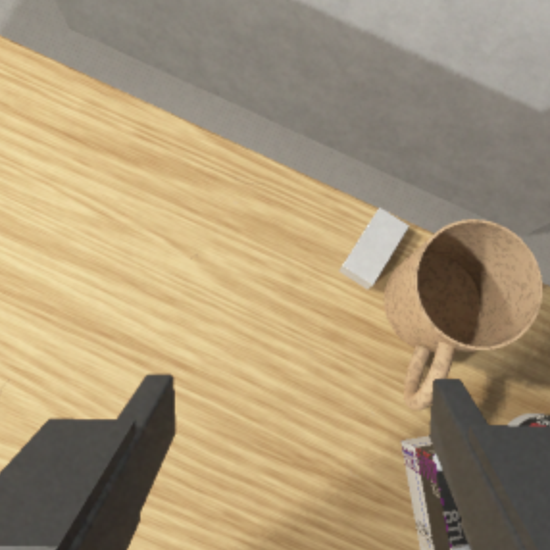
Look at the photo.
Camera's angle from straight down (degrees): 10
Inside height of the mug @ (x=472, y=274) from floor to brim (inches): 3.2
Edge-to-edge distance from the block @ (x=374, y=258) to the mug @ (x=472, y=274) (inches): 0.3
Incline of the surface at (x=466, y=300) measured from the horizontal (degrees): 0
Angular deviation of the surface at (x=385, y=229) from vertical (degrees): 90
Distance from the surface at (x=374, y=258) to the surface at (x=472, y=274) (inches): 2.8
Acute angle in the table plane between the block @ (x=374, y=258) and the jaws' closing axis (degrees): 59
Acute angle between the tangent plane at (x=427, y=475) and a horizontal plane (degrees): 89
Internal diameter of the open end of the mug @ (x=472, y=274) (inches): 2.7
